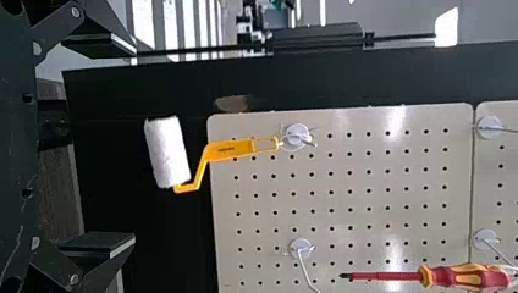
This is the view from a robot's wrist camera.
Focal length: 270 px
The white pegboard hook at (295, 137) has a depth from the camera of 0.397 m.
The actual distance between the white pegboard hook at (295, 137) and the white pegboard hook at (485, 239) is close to 0.336 m.
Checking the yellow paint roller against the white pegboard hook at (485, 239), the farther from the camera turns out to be the white pegboard hook.
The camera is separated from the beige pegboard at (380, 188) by 0.405 m.
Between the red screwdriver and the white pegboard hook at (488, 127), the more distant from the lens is the white pegboard hook.
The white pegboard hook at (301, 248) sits 0.412 m from the camera.
